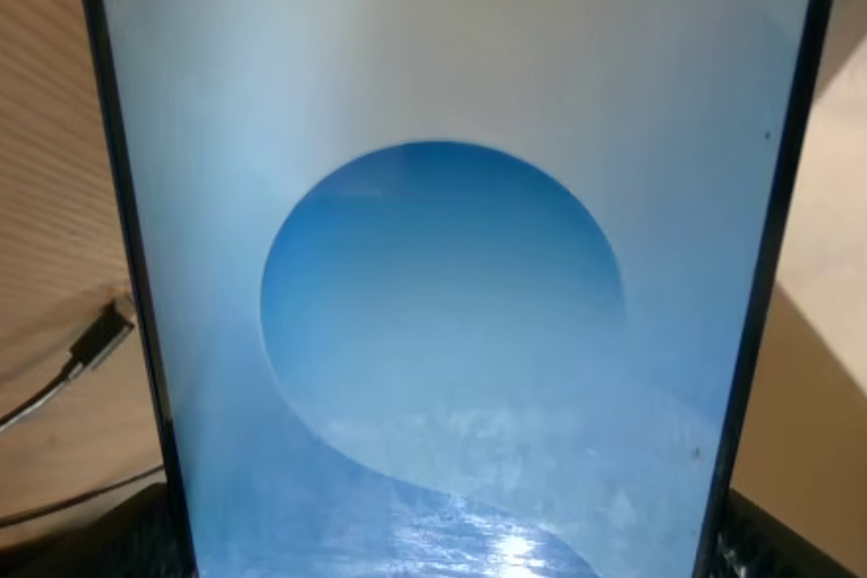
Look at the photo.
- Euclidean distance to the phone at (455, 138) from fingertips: 0.057m.
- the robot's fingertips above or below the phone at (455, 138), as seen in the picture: Below.
